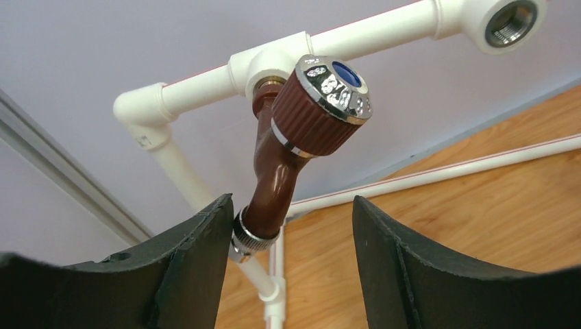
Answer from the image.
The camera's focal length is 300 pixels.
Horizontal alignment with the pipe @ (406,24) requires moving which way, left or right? Right
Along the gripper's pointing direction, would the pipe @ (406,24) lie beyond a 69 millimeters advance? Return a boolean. True
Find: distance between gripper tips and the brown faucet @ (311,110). 0.05 meters
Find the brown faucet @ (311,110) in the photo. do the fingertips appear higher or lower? Lower
